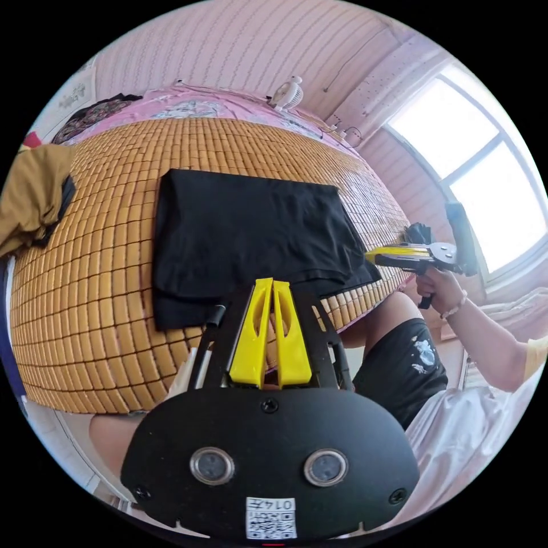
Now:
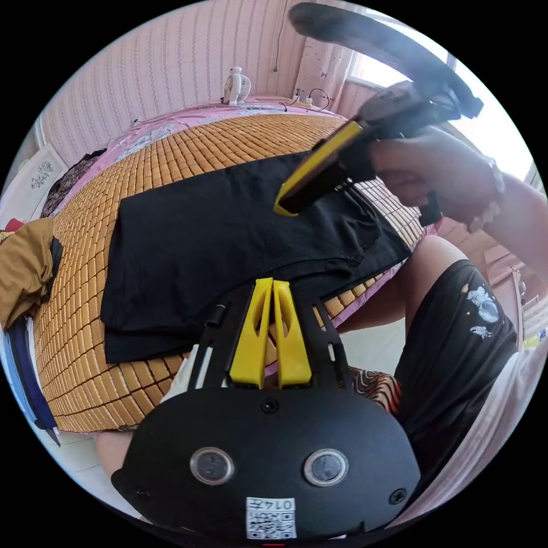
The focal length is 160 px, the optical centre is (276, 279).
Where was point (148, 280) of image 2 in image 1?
[203, 276]
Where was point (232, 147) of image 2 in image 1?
[276, 165]
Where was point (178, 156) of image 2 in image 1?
[226, 149]
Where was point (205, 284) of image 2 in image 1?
hidden
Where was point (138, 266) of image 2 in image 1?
[191, 258]
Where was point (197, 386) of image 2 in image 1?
on the gripper
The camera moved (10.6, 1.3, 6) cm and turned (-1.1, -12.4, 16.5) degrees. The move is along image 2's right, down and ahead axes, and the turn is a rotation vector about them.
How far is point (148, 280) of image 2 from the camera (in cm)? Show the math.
Same point in image 1: (203, 276)
Lens distortion: too large to triangulate
Depth by eye ≈ 16.0 cm
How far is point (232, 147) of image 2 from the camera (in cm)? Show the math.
Same point in image 1: (276, 165)
Lens distortion: too large to triangulate
Depth by eye ≈ 33.0 cm
